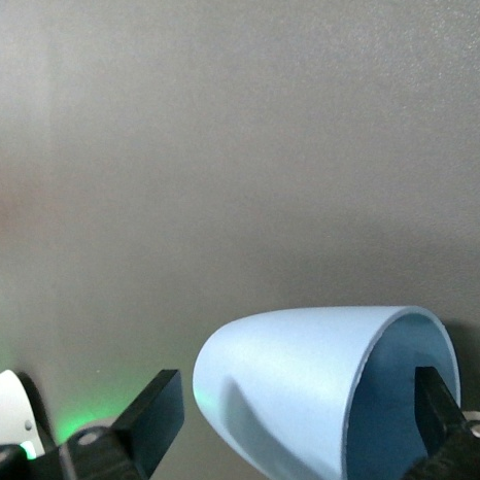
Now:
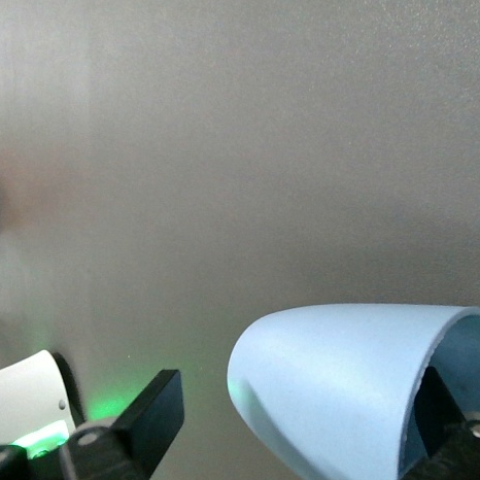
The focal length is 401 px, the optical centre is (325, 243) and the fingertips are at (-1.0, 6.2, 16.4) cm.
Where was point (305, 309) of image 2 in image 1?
[263, 315]
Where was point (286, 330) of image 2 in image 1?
[247, 335]
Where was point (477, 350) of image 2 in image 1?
[421, 347]
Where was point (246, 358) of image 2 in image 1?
[210, 364]
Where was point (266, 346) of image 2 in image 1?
[227, 351]
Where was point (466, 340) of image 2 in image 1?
[410, 337]
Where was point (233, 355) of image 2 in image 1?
[197, 362]
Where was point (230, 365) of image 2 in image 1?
[195, 372]
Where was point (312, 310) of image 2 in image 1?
[270, 316]
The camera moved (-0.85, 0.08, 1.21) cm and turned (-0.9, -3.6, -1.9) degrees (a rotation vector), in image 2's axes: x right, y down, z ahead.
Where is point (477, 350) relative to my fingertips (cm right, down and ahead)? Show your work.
Match in image 1: (421, 347)
Lens distortion: small
Without the rotation = (421, 347) rotated by (0.9, 3.6, 1.9) degrees = (444, 346)
Parallax in x = 444 - 477 = -33 px
Pixels from centre = 444 - 325 = 119 px
Depth = (focal length · move right - pixels from centre · move ahead) / parallax = (401 · (-0.85) - 119 · 1.21) / (-33) = (-340.85 - 143.99) / (-33) = -484.84 / (-33) = 14.7 cm
Right of the camera = (x - centre x) · depth / focal length = (477 - 325) · 14.7 / 401 = 5.6 cm
Down from the camera = (y - centre y) · depth / focal length = (350 - 243) · 14.7 / 401 = 3.9 cm
From the fingertips = (right, down, depth) - fingertips = (5.6, 3.9, 14.7) - (-1.0, 6.2, 16.4) = (6.6, -2.3, -1.7) cm
Would the fingertips close on that exact spot? no
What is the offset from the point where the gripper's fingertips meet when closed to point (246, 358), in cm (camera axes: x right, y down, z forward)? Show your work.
Match in image 1: (210, 364)
Lens distortion: small, but the shift is too small to rely on once the turn is undone
Depth by eye ≈ 16.0 cm
Right of the camera = (x - centre x) · depth / focal length = (246 - 325) · 16.0 / 401 = -3.2 cm
Down from the camera = (y - centre y) · depth / focal length = (358 - 243) · 16.0 / 401 = 4.6 cm
From the fingertips = (right, down, depth) - fingertips = (-3.2, 4.6, 16.0) - (-1.0, 6.2, 16.4) = (-2.2, -1.6, -0.4) cm
Would the fingertips close on that exact spot? maybe
